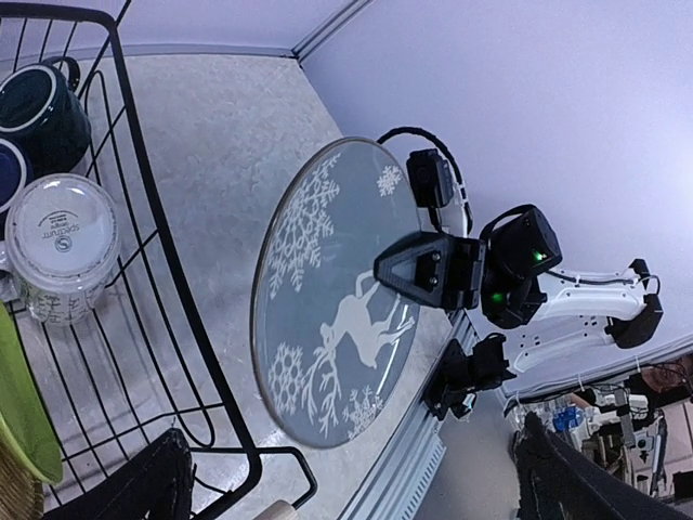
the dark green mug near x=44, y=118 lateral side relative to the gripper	left
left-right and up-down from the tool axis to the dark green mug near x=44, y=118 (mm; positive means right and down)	-244, -91
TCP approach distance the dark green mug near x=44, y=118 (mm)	192
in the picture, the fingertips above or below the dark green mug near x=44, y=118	below
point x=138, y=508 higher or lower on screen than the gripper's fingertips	lower
